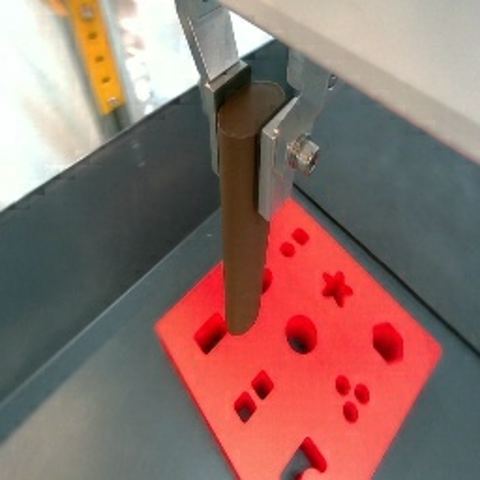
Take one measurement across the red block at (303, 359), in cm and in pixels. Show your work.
Physical size ≈ 22.9 cm
Endpoints: (219, 444), (378, 285)
Apparent size = sqrt((378 - 219)^2 + (444 - 285)^2) = 225 px
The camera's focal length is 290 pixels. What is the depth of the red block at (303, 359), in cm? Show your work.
Depth = focal length * physical size / apparent size = 290 * 22.9 / 225 = 29.5 cm
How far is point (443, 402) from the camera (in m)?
0.340
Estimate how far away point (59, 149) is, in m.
0.437
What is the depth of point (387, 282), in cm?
41.3
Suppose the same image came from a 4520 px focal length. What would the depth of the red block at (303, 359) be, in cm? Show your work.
Depth = focal length * physical size / apparent size = 4520 * 22.9 / 225 = 460.0 cm
